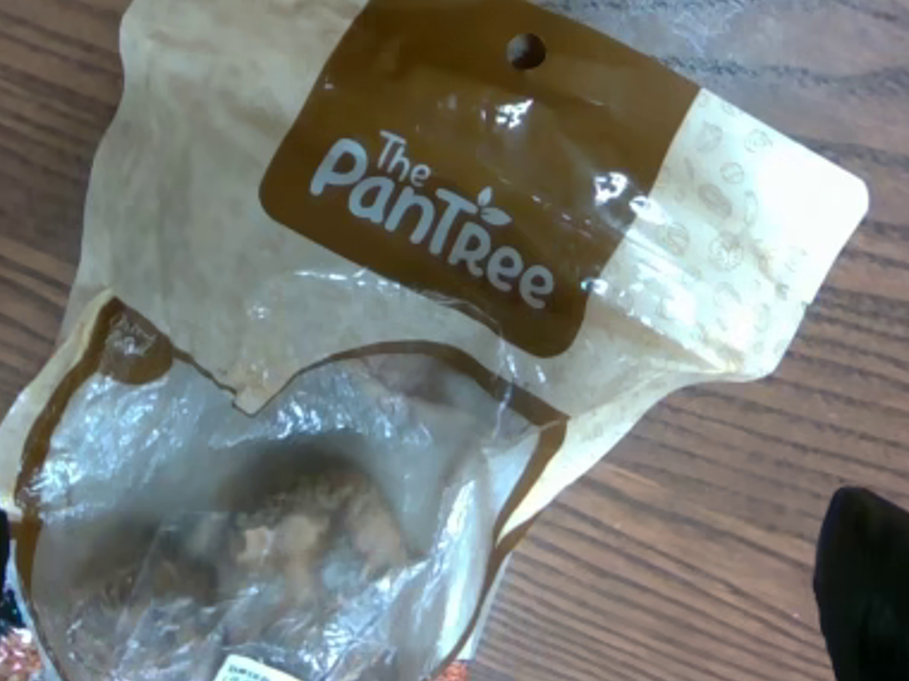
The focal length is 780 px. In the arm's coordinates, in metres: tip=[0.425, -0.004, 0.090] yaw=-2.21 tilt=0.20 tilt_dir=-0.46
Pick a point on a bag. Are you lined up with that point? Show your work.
Bag: pixel (450, 232)
Where the gripper would land: (409, 335)
Error right in the image ≈ 0.008 m
Error up in the image ≈ 0.021 m
Image right, in the arm's axes = (cos(yaw), sin(yaw)) = (cos(-2.21), sin(-2.21)) = (-0.597, -0.803)
Image up, in the arm's axes = (-sin(yaw), cos(yaw)) = (0.803, -0.597)
Move = error right × image right + error up × image up = 0.008 × (-0.597, -0.803) + 0.021 × (0.803, -0.597) = (0.012, -0.019) m
Goal = tip + move = (0.425, -0.004) + (0.012, -0.019) = (0.437, -0.023) m
Length of the move = √(0.012² + (-0.019)²) = 0.022 m
Lined up (within 0.02 m)? 0.022 ≥ 0.02, so no
